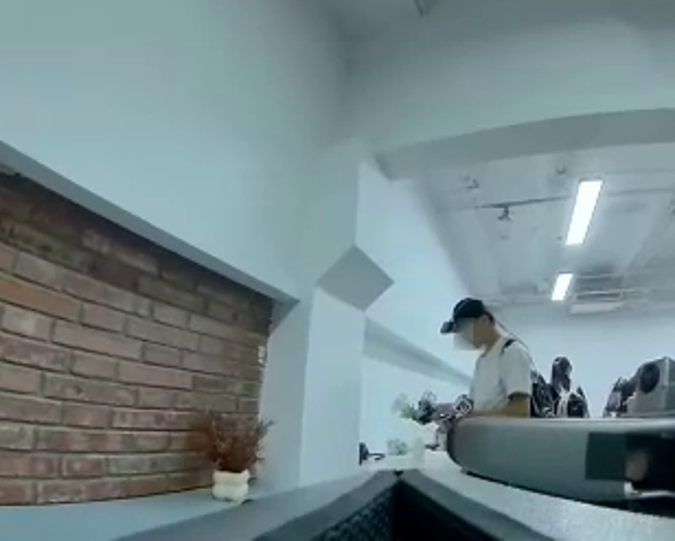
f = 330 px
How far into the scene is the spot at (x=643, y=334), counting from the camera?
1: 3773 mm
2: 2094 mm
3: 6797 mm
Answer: 1
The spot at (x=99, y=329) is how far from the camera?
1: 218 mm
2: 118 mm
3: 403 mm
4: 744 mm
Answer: 4
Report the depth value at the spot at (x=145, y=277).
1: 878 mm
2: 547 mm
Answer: 1
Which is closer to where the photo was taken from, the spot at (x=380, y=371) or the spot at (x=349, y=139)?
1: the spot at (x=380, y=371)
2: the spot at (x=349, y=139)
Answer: 2
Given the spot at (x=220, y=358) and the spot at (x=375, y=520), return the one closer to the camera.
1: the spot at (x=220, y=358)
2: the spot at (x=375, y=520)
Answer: 2
